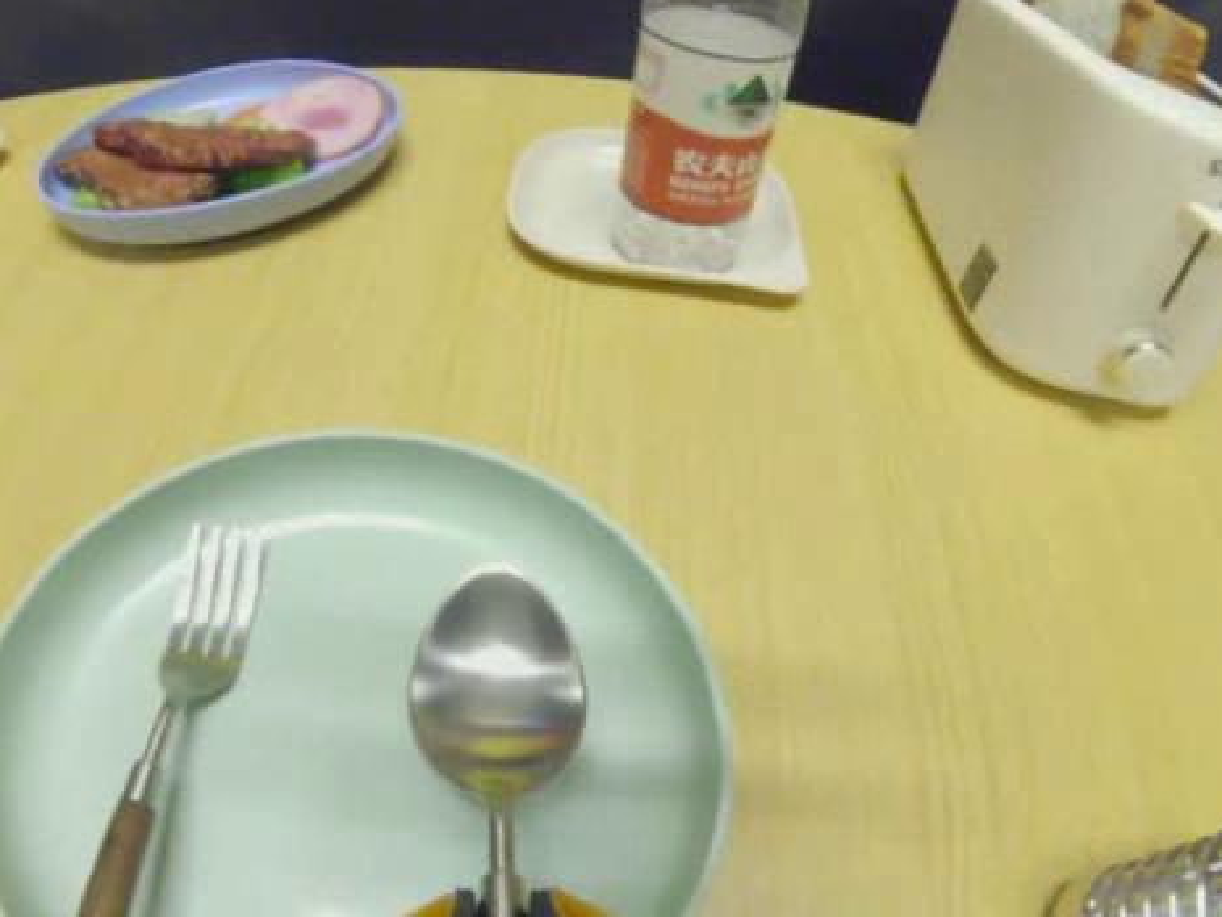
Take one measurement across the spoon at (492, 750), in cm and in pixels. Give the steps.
True span ≈ 3.4 cm
Endpoints: (439, 771), (584, 715)
Span in pixels = √((584 − 439)² + (771 − 715)²) = 155 px
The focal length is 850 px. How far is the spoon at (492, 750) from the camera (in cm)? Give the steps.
Depth = focal length × true span / span in pixels = 850 × 3.4 / 155 = 18.6 cm
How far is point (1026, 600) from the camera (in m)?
0.26
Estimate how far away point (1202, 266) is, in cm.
23.7
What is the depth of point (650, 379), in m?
0.32
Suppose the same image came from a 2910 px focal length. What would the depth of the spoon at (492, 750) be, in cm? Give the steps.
Depth = focal length × true span / span in pixels = 2910 × 3.4 / 155 = 63.8 cm
